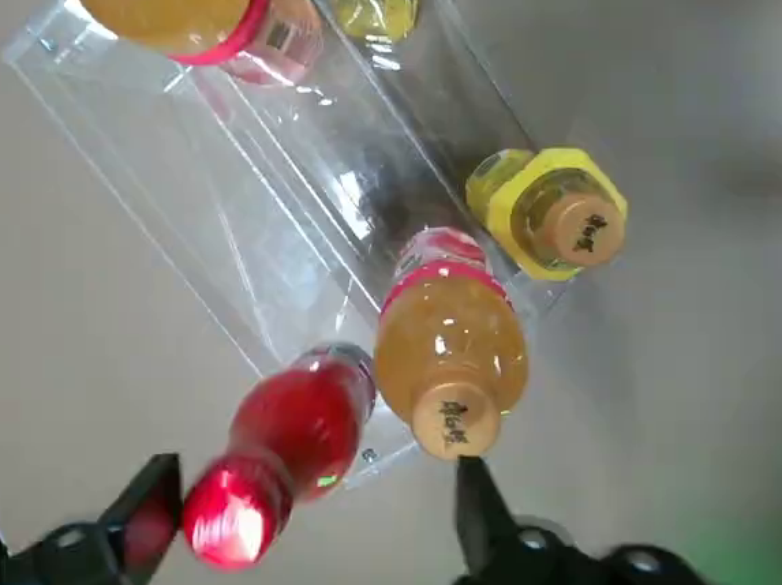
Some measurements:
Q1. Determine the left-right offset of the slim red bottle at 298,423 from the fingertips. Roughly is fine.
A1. 1 centimeter left

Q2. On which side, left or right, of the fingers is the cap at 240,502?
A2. Left

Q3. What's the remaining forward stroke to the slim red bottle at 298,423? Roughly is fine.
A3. Around 2 centimeters

